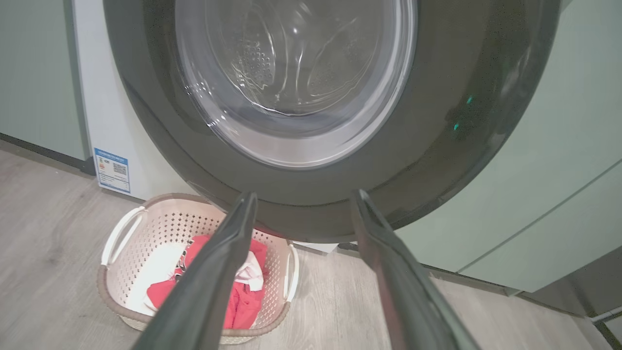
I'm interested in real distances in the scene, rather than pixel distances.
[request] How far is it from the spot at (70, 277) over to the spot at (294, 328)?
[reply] 0.466 meters
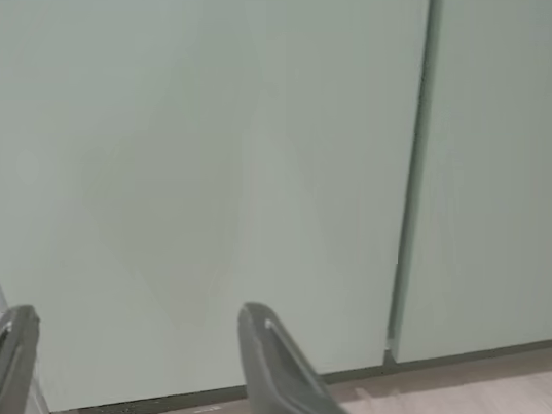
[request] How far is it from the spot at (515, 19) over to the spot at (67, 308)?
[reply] 0.485 meters
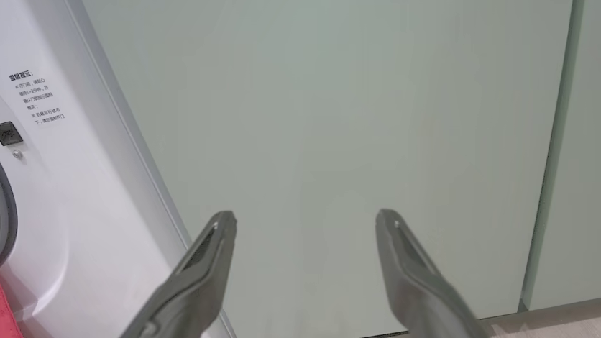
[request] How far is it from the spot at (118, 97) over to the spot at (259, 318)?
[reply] 0.338 meters
